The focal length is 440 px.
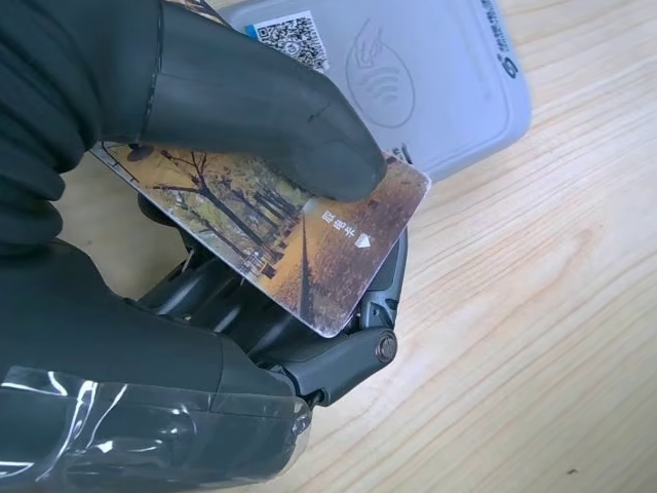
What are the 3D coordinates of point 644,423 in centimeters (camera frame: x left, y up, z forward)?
(-19.7, -11.1, 25.8)

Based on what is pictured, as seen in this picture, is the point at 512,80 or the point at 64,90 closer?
the point at 64,90

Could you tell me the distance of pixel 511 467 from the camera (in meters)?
0.22

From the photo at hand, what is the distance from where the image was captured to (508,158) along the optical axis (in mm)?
229

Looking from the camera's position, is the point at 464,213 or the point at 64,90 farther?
the point at 464,213

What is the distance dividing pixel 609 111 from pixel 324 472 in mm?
255

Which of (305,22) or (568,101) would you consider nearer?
(305,22)

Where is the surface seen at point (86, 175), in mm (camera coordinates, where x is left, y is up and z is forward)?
(91, 27, 174)

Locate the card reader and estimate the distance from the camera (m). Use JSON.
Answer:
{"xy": [422, 83], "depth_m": 0.179}

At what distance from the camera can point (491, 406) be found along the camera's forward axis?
221mm

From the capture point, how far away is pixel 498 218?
8.89 inches

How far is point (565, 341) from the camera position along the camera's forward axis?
0.782 ft

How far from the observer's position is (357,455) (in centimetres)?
19.6

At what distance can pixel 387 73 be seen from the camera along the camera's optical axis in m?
0.17

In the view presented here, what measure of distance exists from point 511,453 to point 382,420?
0.264ft

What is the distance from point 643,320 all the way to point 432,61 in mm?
212

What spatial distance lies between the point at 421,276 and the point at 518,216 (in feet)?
0.22

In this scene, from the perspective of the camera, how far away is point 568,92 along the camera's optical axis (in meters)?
0.24
